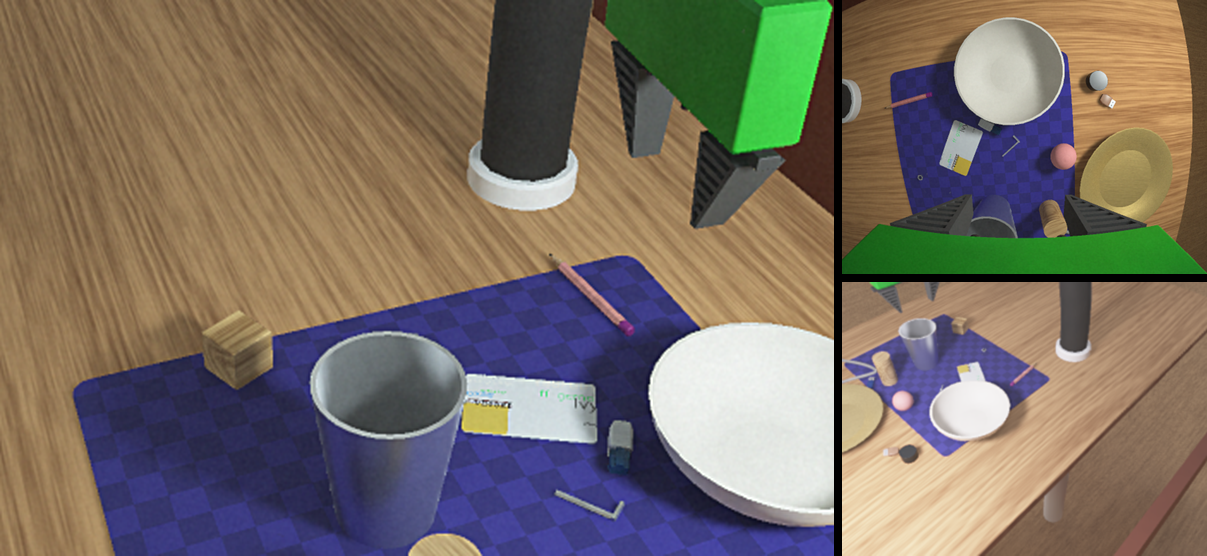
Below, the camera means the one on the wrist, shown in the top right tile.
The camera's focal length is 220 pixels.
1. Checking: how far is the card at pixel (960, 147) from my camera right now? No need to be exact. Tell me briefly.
The range from the camera to the card at pixel (960, 147) is 36 cm.
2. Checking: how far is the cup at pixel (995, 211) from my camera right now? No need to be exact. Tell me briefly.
The range from the camera to the cup at pixel (995, 211) is 29 cm.
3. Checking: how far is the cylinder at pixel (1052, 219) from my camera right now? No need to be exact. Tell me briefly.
The range from the camera to the cylinder at pixel (1052, 219) is 31 cm.
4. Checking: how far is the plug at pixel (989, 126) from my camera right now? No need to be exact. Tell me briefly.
The range from the camera to the plug at pixel (989, 126) is 34 cm.
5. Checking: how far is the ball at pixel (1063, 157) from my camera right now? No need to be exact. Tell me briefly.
The range from the camera to the ball at pixel (1063, 157) is 33 cm.
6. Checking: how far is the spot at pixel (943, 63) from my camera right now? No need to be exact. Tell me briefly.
The range from the camera to the spot at pixel (943, 63) is 34 cm.
